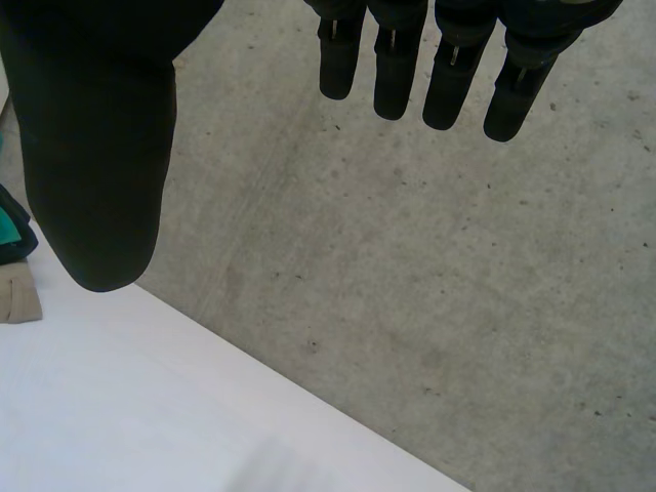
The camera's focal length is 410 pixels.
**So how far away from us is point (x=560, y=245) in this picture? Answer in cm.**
It's roughly 61.7 cm from the lens.

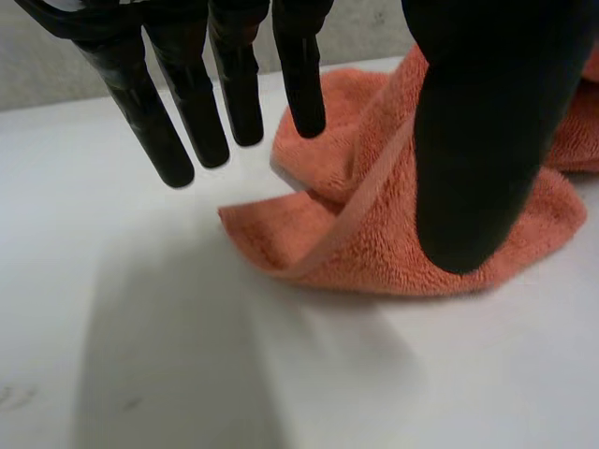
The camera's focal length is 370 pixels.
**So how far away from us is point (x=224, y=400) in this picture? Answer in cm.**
It's roughly 15.7 cm from the lens.

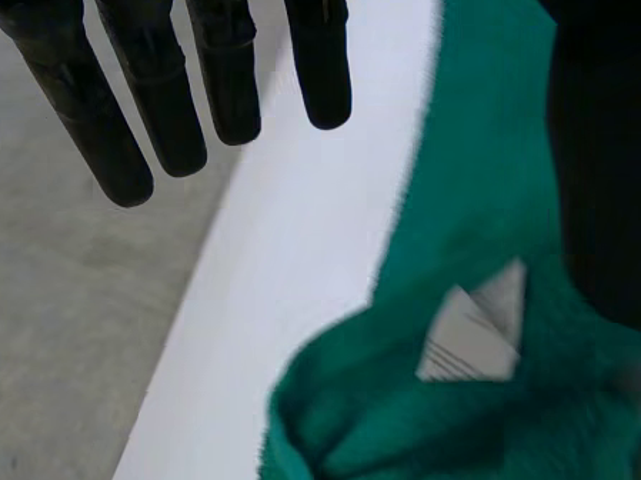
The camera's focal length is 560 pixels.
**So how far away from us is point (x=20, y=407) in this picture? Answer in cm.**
It's roughly 56.8 cm from the lens.

